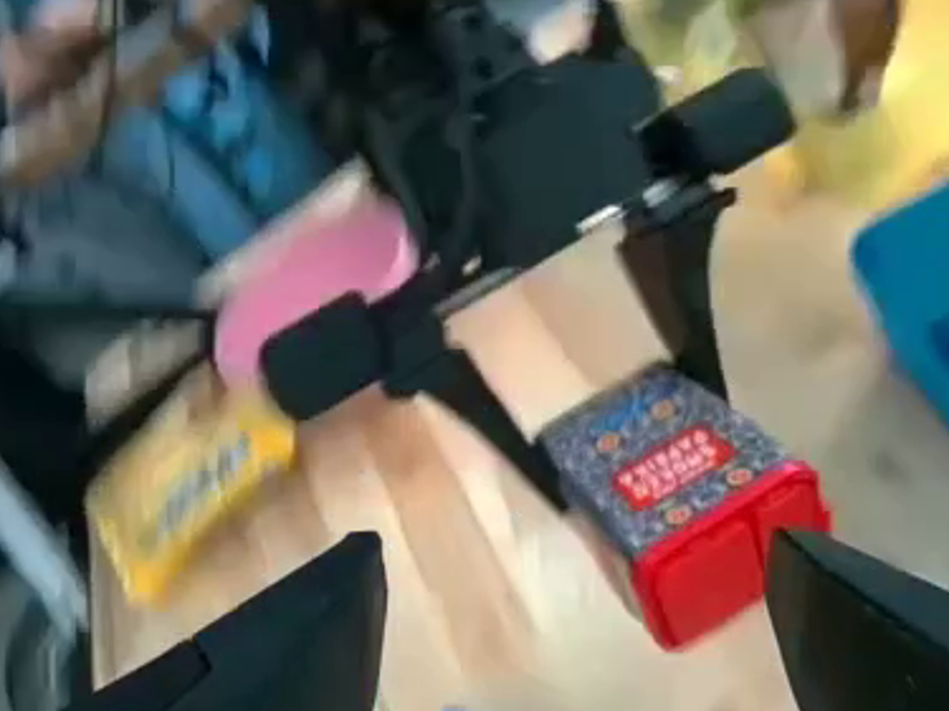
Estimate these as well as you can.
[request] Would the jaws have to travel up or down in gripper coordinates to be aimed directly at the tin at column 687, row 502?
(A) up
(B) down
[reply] B
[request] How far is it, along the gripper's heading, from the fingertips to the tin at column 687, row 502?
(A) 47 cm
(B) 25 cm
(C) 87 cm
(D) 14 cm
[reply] D
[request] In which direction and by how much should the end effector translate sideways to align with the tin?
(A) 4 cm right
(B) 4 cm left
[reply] A
